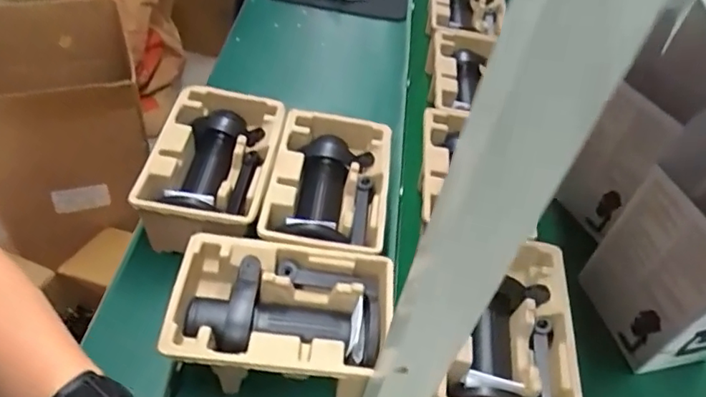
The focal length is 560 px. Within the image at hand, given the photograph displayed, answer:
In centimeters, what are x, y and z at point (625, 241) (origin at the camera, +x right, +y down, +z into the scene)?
(34.2, 5.4, 70.7)

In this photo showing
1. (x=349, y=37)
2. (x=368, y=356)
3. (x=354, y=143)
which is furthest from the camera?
(x=349, y=37)

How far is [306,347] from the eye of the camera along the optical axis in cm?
56.5

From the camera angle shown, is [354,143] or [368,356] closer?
[368,356]

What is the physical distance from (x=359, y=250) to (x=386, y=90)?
57.3 centimetres

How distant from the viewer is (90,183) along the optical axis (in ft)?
4.230

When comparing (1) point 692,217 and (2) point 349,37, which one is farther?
(2) point 349,37

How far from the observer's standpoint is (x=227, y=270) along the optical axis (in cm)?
62.7

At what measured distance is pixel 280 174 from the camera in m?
0.704

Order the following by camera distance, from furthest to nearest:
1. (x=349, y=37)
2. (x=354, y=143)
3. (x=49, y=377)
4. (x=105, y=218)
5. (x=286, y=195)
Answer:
(x=105, y=218) → (x=349, y=37) → (x=354, y=143) → (x=286, y=195) → (x=49, y=377)

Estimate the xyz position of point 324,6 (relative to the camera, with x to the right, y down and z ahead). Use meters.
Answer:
(-0.063, -0.417, 1.229)

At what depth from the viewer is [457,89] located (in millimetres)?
896

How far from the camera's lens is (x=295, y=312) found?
61.7cm

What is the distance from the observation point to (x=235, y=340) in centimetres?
57.7

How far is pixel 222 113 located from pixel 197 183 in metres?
0.121

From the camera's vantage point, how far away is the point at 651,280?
68.0cm

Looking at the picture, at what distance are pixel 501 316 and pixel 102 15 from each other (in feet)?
4.041

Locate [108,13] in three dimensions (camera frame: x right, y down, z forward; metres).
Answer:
(-0.600, -0.452, 1.384)

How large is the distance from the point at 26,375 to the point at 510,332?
0.484 meters

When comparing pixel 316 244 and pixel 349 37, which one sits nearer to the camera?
pixel 316 244

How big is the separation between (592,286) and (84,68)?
126.9cm

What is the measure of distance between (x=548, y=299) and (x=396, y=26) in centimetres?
71.5

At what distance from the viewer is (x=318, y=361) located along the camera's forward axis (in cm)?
54.8
